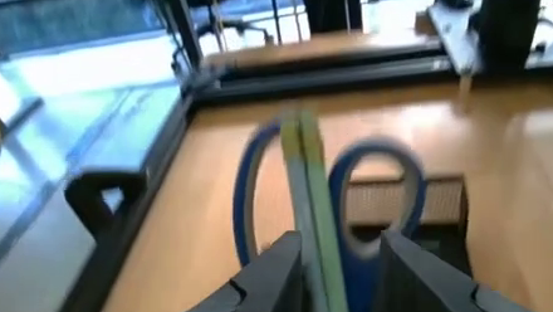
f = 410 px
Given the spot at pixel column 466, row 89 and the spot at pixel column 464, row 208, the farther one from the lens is the spot at pixel column 466, row 89.
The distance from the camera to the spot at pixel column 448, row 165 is 34 cm.
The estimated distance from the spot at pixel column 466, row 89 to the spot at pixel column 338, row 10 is 37 cm.
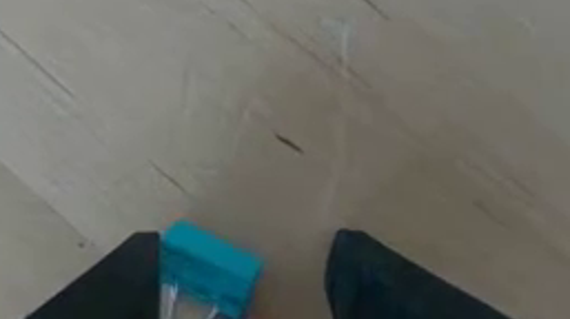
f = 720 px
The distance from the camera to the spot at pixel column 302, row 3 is 9 cm.
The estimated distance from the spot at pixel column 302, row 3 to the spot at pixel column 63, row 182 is 4 cm.
